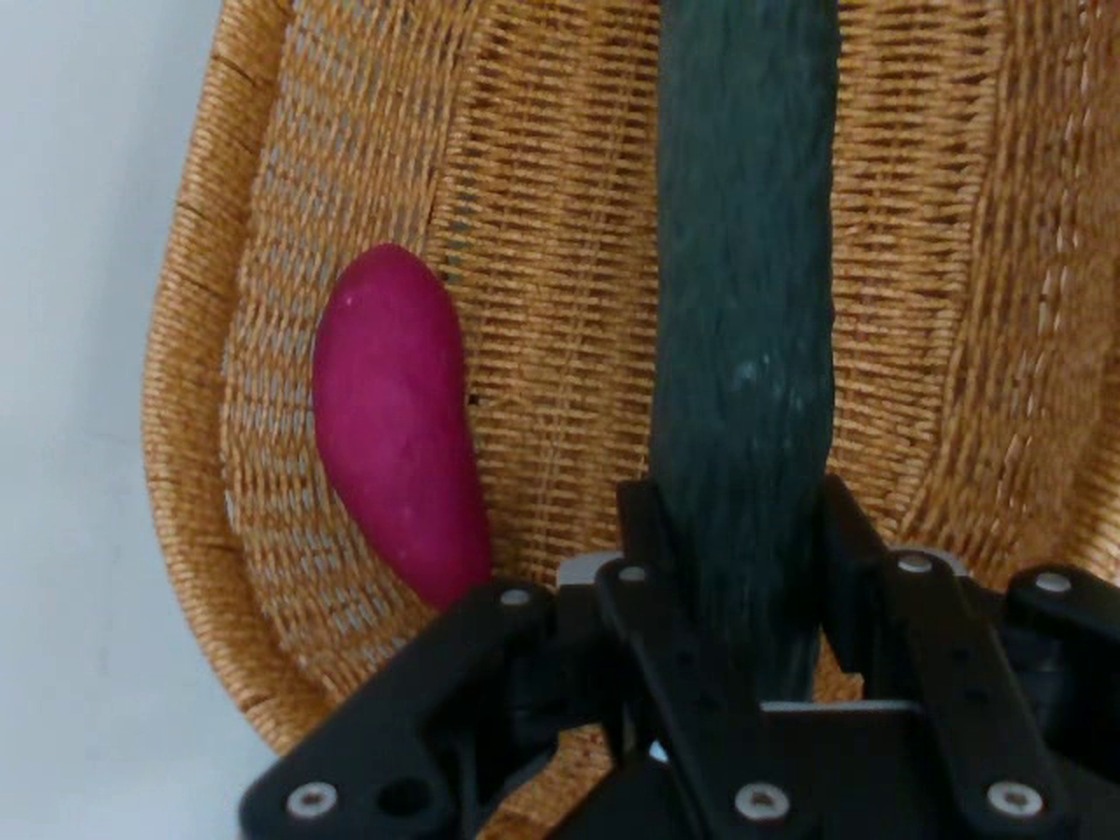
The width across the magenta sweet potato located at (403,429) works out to 4.5 centimetres.
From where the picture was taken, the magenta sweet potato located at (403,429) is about 31.3 centimetres away.
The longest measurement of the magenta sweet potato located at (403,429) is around 10.8 centimetres.
